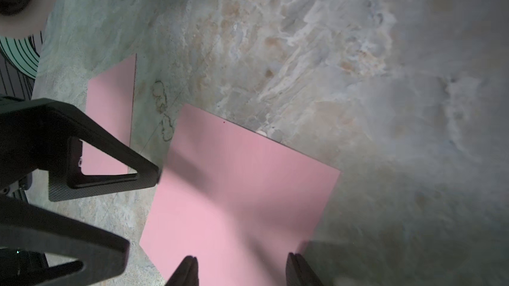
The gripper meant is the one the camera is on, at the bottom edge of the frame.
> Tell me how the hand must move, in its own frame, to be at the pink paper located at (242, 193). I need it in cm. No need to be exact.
0 centimetres right / 2 centimetres up / 3 centimetres forward
